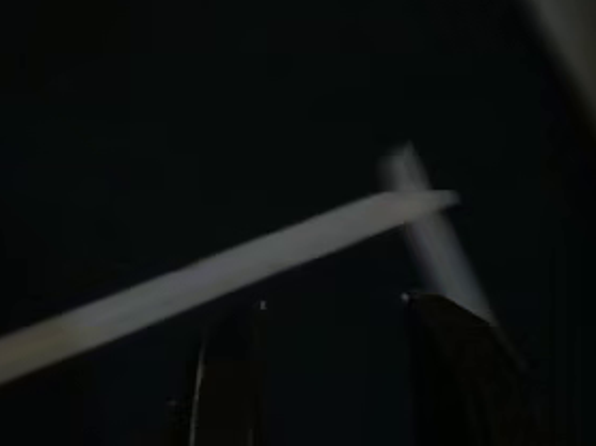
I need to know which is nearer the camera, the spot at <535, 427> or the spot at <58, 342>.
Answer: The spot at <535, 427>.
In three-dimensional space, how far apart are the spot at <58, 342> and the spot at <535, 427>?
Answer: 0.351m.
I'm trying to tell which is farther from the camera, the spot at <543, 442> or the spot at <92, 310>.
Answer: The spot at <92, 310>.
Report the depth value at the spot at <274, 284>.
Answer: 0.416m.
